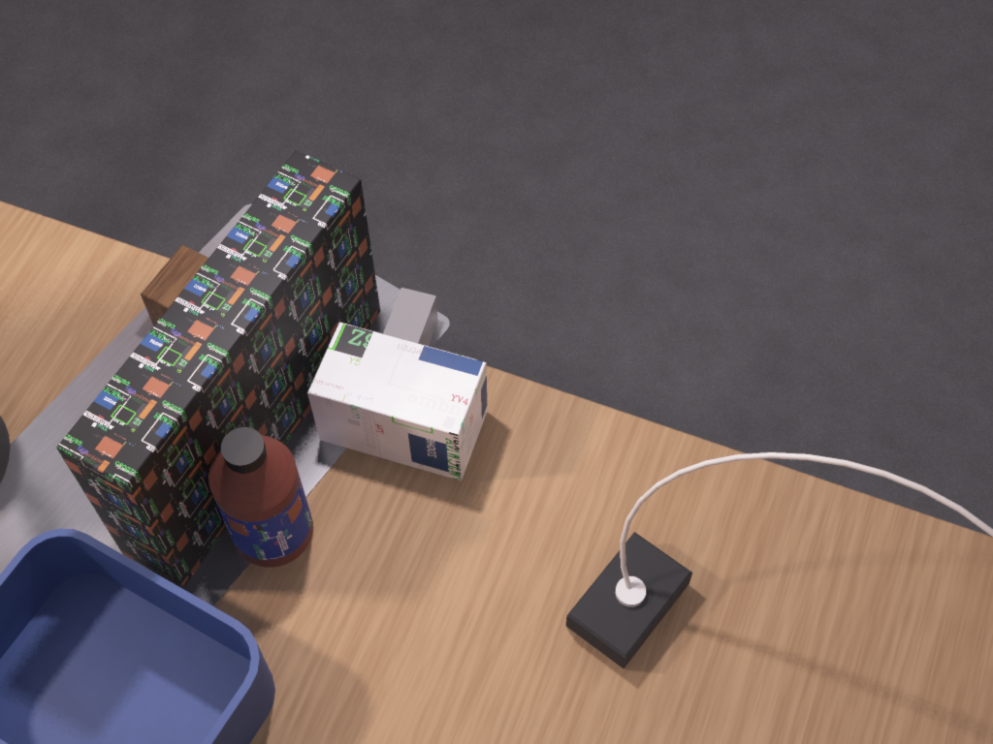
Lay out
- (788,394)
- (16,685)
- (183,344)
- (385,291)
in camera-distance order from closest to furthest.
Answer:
(183,344)
(16,685)
(385,291)
(788,394)

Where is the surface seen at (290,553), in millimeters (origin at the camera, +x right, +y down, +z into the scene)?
(-158, 140, 1048)

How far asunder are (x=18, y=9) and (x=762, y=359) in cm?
150.6

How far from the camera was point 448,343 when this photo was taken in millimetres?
2144

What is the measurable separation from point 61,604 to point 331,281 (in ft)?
1.055

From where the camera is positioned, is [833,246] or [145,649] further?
[833,246]

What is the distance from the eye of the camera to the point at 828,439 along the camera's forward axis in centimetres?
205.3

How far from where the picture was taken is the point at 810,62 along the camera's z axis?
2438mm

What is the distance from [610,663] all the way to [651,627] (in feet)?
0.138

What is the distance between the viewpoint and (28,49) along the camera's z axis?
2.469 meters

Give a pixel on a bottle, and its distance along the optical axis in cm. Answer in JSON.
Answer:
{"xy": [261, 498], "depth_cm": 96.8}

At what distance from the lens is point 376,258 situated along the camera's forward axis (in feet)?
7.311

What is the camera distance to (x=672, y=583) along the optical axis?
3.351 feet

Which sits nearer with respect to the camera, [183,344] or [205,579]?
[183,344]

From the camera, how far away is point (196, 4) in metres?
2.523

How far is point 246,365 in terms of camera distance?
979 millimetres

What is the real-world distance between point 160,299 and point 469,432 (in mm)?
279

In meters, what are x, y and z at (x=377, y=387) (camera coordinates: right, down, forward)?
(-0.091, 0.012, 1.047)
